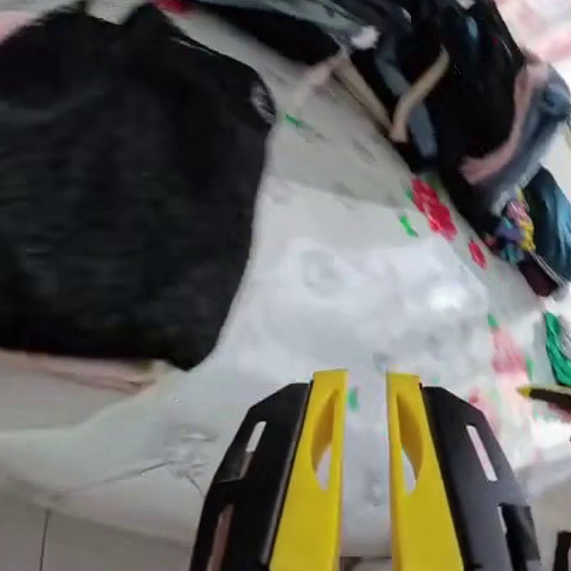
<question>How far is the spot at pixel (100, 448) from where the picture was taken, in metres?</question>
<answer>0.238 m</answer>
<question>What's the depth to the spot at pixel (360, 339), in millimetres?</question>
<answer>437 mm</answer>
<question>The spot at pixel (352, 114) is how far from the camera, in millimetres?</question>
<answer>703 mm</answer>
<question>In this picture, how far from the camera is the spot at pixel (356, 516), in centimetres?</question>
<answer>30.8 cm</answer>
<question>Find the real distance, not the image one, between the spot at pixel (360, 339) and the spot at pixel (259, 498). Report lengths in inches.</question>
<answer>15.1 in</answer>
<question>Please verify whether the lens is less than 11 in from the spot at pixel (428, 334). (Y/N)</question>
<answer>N</answer>
